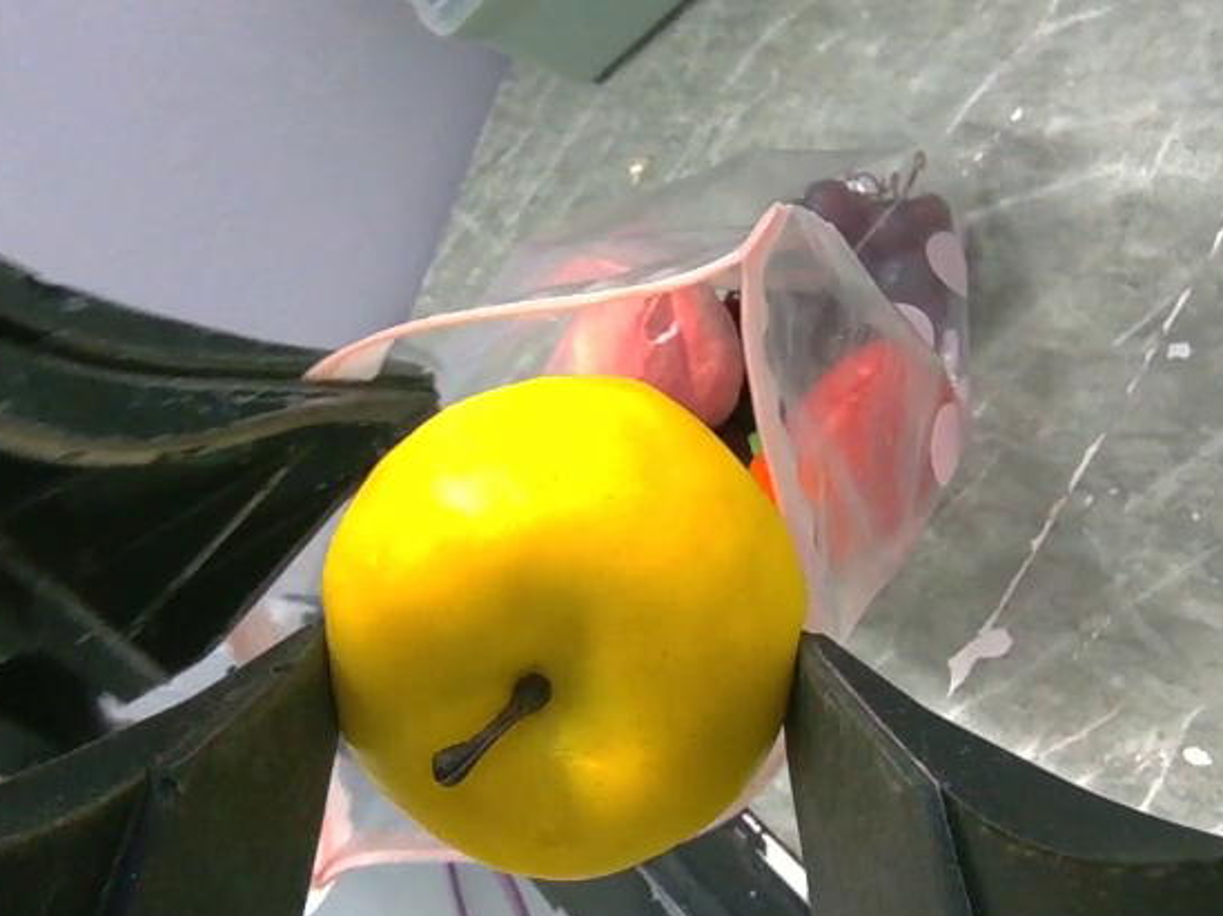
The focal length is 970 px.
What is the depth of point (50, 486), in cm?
14.4
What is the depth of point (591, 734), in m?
0.132
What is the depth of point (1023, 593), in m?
0.373
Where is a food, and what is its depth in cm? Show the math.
Location: (566, 591)
Endpoints: (390, 454), (735, 799)
Size in the image = √((735 - 390)² + (799 - 454)²) = 488 px
Physical size ≈ 6.9 cm
Distance from the camera = focal length × physical size / size in the image = 970 × 6.9 / 488 = 13.7 cm
